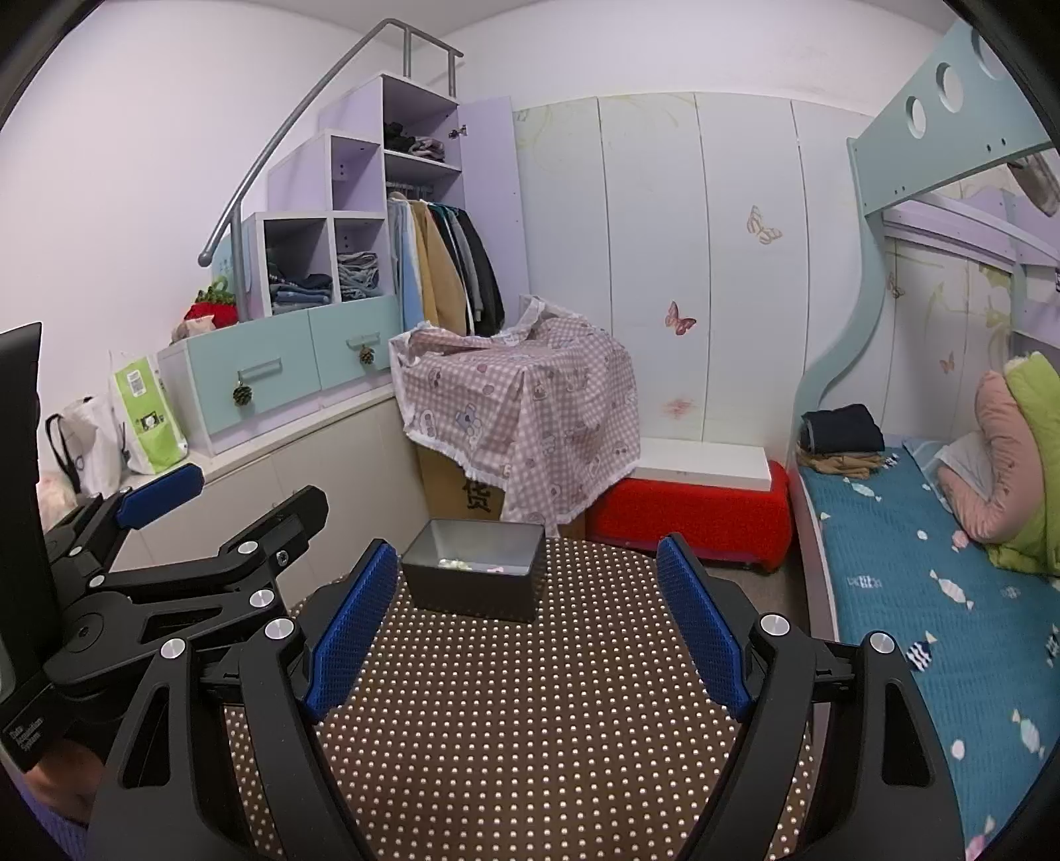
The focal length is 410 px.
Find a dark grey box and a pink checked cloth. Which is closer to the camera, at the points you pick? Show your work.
Dark grey box: pixel (462, 566), depth ≈ 40.4 cm
Pink checked cloth: pixel (531, 408), depth ≈ 102.1 cm
Compare the depths: 40.4 < 102.1
Answer: dark grey box
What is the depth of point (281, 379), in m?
0.947
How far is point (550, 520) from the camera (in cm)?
106.9
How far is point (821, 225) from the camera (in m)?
1.054
